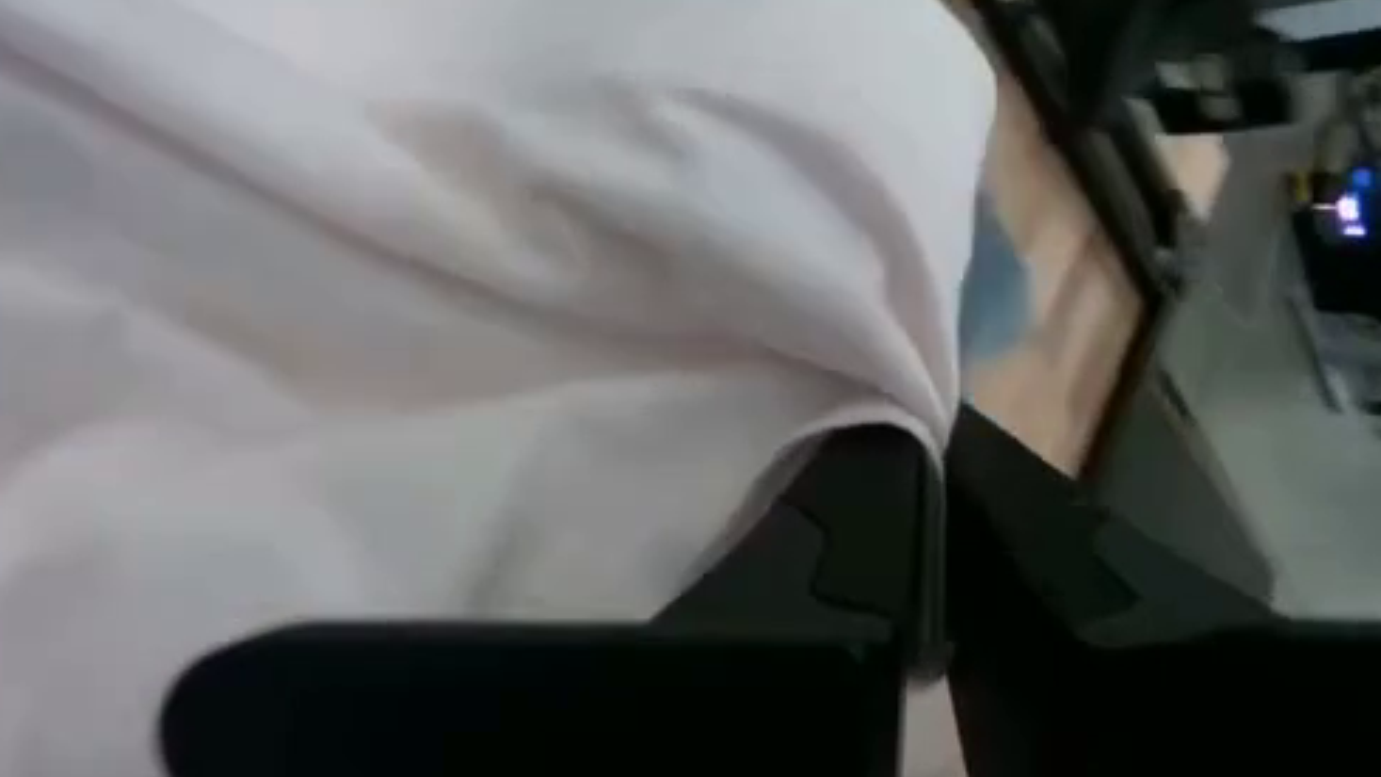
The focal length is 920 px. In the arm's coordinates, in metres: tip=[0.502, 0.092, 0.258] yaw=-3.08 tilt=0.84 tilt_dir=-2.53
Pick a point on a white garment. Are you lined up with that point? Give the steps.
White garment: pixel (859, 405)
Spot straight below the gripper: (287, 370)
Error right in the picture ≈ -0.012 m, after correcting for the viewing angle (in raw pixels, the point is right of the landing spot)
Error up in the picture ≈ 0.006 m, after correcting for the viewing angle (in raw pixels, the point is below the landing spot)
Picture right, in the arm's axes = (cos(yaw), sin(yaw)) = (cos(-3.08), sin(-3.08)) = (-0.998, -0.062)
Picture up, in the arm's axes = (-sin(yaw), cos(yaw)) = (0.062, -0.998)
Move = error right * picture right + error up * picture up = -0.012 * (-0.998, -0.062) + 0.006 * (0.062, -0.998) = (0.012, -0.005) m
Target = tip + move = (0.502, 0.092) + (0.012, -0.005) = (0.514, 0.087) m
Length of the move = sqrt(0.012^2 + (-0.005)^2) = 0.013 m
Lined up (within 0.02 m)? 0.013 < 0.02, so yes
